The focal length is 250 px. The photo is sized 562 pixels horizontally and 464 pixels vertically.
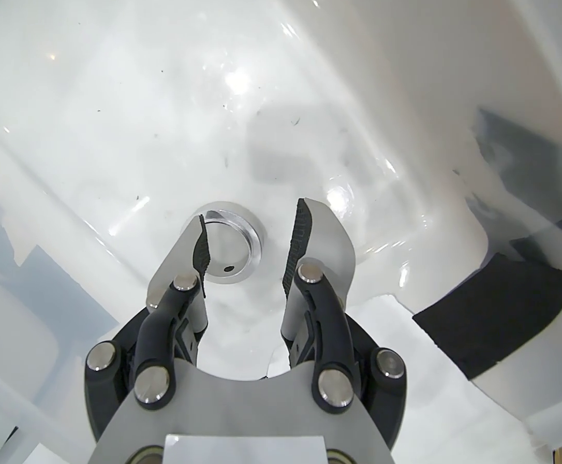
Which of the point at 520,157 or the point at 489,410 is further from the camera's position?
the point at 489,410

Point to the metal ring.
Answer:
(231, 247)

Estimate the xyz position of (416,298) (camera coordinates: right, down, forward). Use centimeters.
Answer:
(8.1, 4.1, 16.1)

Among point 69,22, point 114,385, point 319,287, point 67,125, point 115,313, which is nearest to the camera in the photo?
point 114,385

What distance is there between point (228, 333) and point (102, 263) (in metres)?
0.106

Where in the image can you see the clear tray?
[92,80]

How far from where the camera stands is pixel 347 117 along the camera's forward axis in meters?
0.120

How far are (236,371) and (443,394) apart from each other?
157 mm

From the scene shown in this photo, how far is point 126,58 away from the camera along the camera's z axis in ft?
0.378

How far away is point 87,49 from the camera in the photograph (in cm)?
11.4

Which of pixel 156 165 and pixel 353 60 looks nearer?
pixel 353 60

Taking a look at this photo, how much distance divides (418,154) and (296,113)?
63mm

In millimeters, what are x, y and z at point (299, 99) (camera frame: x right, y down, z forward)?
(8, -63, 119)

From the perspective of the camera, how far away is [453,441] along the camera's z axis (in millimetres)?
219

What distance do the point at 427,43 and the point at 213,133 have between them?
0.107m

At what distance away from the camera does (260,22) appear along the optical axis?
10.6 cm

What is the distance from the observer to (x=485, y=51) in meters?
0.105

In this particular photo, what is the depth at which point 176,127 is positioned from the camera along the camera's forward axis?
129 millimetres

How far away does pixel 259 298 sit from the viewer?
0.172 metres
